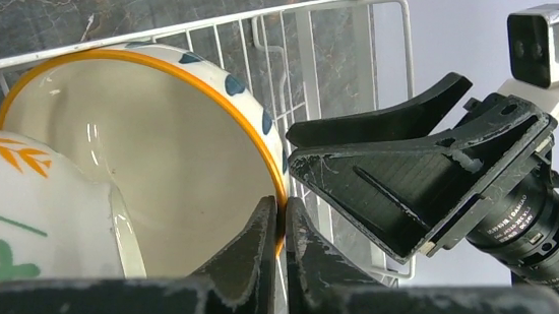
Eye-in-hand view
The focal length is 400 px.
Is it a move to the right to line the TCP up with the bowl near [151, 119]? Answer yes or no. no
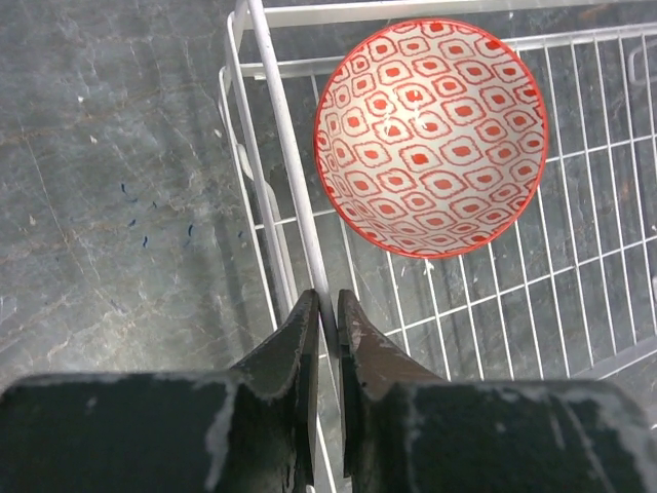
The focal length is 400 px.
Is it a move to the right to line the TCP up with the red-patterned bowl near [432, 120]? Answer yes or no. yes
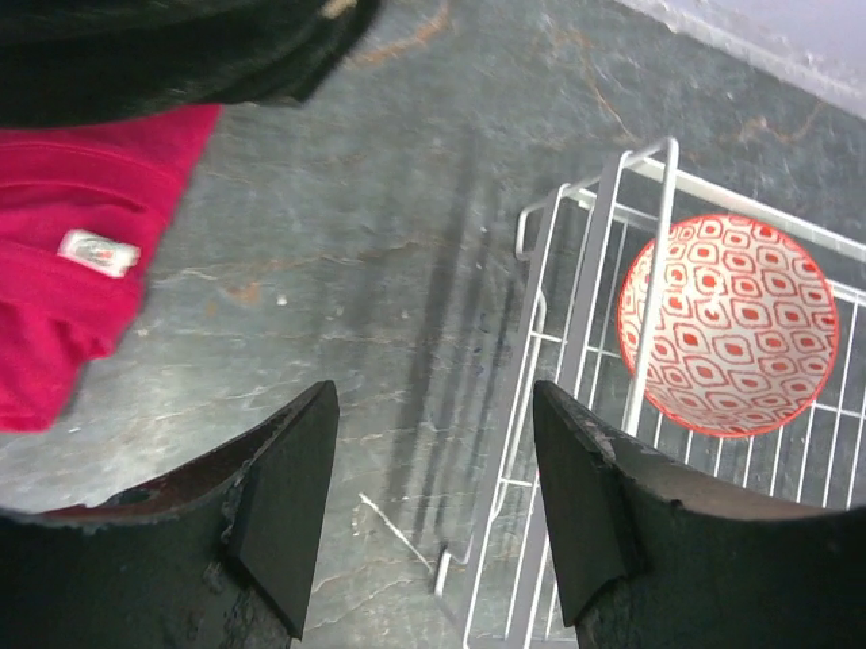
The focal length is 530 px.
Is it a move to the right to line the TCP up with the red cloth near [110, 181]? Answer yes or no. no
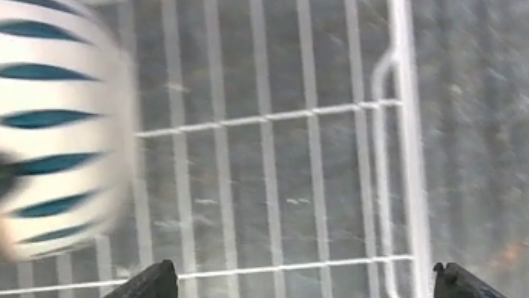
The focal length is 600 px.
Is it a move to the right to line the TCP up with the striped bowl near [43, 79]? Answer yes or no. no
